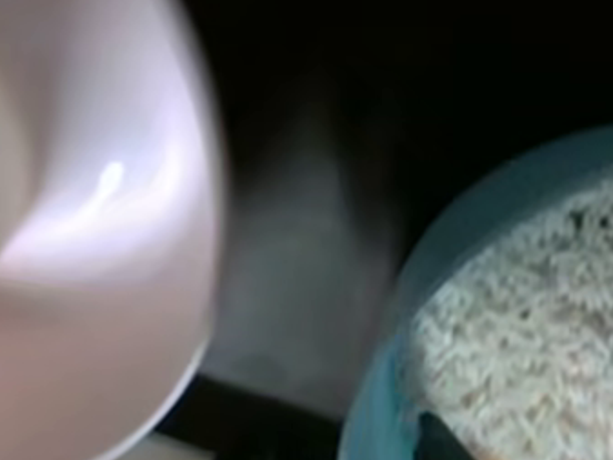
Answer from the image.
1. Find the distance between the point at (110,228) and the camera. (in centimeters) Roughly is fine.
13 centimetres
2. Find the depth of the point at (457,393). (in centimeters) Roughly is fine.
14 centimetres
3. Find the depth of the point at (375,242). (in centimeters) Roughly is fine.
13 centimetres
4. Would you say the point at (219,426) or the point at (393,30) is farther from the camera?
the point at (219,426)
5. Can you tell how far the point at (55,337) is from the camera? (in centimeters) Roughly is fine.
13 centimetres
